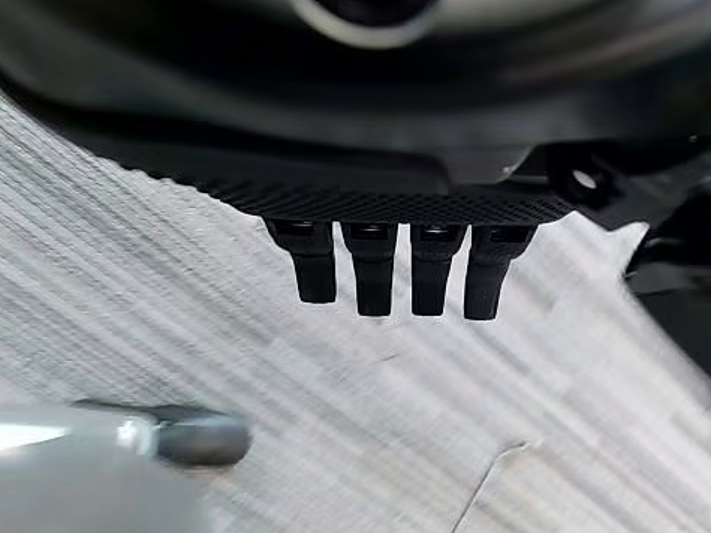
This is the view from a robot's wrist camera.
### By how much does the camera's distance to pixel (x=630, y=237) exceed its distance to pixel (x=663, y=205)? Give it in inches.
26.1 in

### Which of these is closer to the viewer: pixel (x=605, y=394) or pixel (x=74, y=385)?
pixel (x=74, y=385)

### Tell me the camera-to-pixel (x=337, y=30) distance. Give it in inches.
1.9 in

